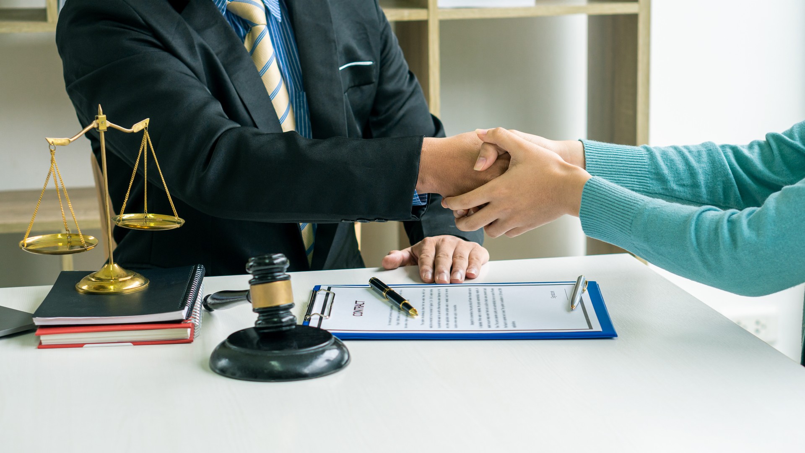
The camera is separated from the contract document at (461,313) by 1.031 meters.
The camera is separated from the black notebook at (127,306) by 0.976 meters.
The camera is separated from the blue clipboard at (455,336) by 0.966 meters.
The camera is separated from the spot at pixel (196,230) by 1.347 meters.
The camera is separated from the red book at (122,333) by 0.963 meters.
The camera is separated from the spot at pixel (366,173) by 1.158 meters.
